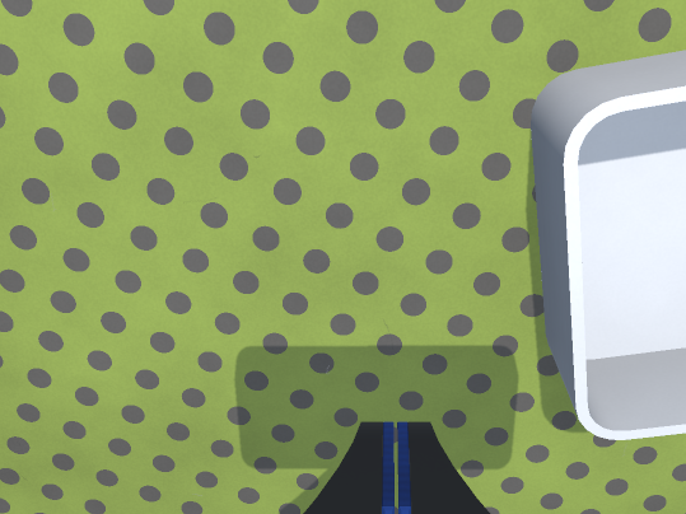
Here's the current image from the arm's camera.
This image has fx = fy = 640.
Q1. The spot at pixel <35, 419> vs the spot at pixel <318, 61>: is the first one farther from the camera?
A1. yes

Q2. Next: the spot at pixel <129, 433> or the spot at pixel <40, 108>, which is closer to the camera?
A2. the spot at pixel <40, 108>

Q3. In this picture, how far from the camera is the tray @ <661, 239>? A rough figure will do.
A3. ~17cm

